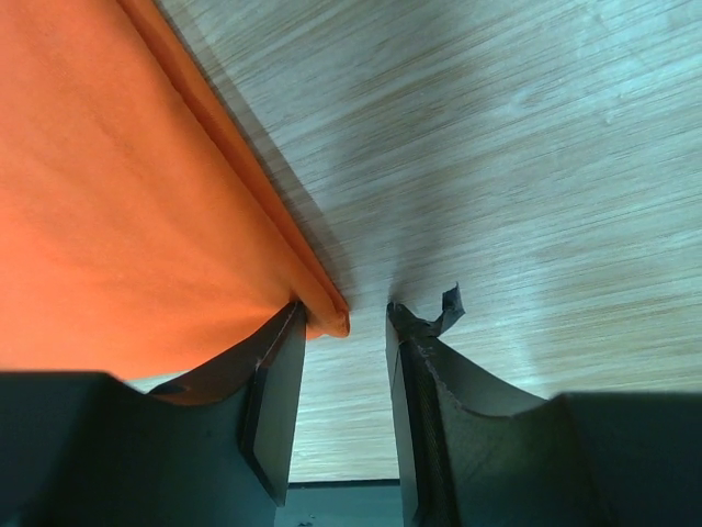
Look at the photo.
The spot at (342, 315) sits 151 mm from the camera.
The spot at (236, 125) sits 117 mm from the camera.
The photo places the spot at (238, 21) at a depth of 100 mm.
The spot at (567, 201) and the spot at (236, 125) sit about 91 mm from each other.
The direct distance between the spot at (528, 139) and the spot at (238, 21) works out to 74 mm.
